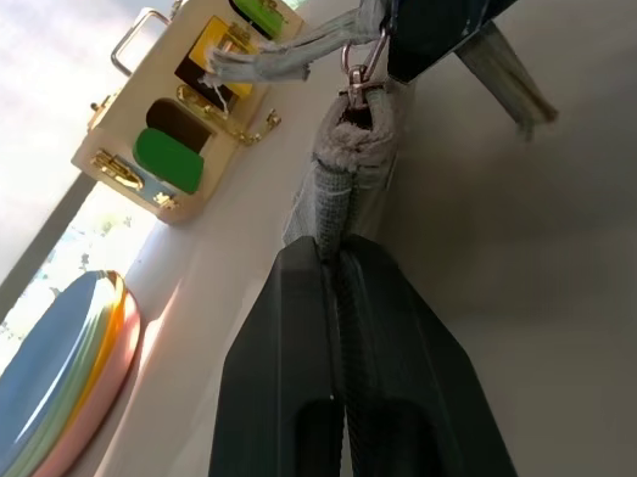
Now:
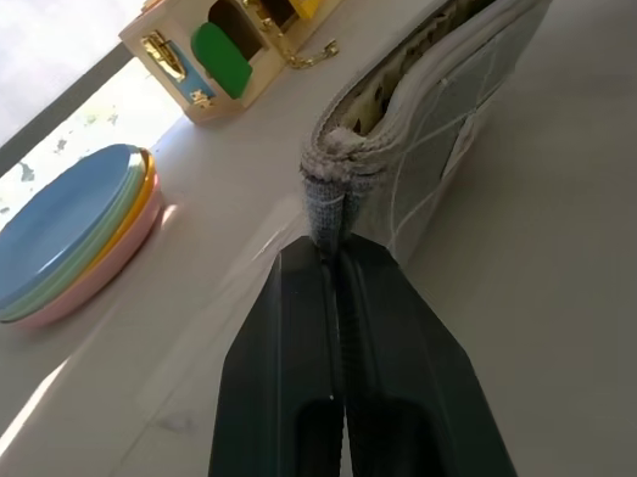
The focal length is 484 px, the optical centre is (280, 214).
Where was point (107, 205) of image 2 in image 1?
[79, 343]
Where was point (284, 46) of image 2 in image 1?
[231, 128]
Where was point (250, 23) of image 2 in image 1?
[192, 115]
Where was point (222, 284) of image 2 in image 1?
[201, 407]
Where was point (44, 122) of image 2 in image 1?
[29, 261]
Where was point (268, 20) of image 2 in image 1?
[209, 107]
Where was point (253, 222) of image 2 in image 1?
[224, 325]
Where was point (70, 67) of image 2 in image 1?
[43, 201]
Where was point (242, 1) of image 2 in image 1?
[178, 97]
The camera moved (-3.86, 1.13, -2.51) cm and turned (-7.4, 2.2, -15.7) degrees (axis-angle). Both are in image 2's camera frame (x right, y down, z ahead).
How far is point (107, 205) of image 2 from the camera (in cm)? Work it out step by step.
Match in image 1: (79, 343)
Lens distortion: small
Corrected for the turn = (79, 343) rotated by (7.4, -2.2, 15.7) degrees = (42, 219)
Shift in x = 42 − 107 = -65 px
Pixels from centre = 42 − 280 = -238 px
Depth = (focal length × move right − pixels from centre × move ahead) / shift = (484 × (-3.86) − (-238) × (-2.51)) / (-65) = (-1868.24 − 597.38) / (-65) = -2465.62 / (-65) = 37.9 cm
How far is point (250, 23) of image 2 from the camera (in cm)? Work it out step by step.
Match in image 1: (192, 115)
Lens distortion: small
Corrected for the turn = (192, 115) rotated by (7.4, -2.2, 15.7) degrees = (209, 24)
Shift in x = 209 − 250 = -41 px
Pixels from centre = 209 − 280 = -71 px
Depth = (focal length × move right − pixels from centre × move ahead) / shift = (484 × (-3.86) − (-71) × (-2.51)) / (-41) = (-1868.24 − 178.21) / (-41) = -2046.45 / (-41) = 49.9 cm
